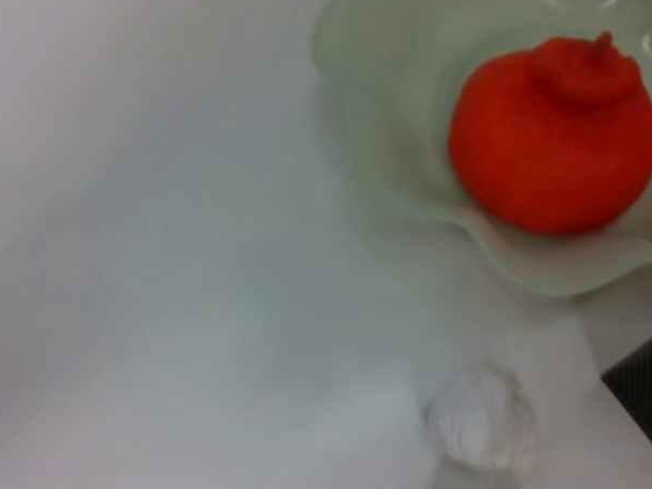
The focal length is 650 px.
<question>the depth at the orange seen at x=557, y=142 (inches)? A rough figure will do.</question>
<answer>~10 inches</answer>
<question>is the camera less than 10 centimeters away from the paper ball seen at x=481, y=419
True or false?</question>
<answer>false</answer>
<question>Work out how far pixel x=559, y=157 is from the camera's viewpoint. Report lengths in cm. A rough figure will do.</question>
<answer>~27 centimeters</answer>
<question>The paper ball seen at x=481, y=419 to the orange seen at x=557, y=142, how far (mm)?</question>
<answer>~120 millimeters</answer>
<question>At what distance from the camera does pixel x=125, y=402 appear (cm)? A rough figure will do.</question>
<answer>~29 centimeters</answer>
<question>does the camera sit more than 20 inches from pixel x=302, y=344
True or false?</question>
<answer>false</answer>
